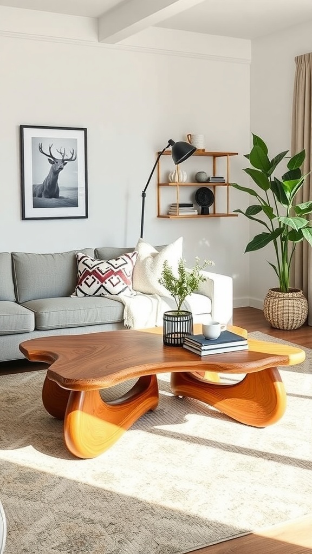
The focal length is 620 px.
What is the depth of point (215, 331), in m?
3.238
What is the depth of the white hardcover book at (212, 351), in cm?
323.4
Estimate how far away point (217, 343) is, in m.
3.256
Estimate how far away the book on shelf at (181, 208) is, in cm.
610.2
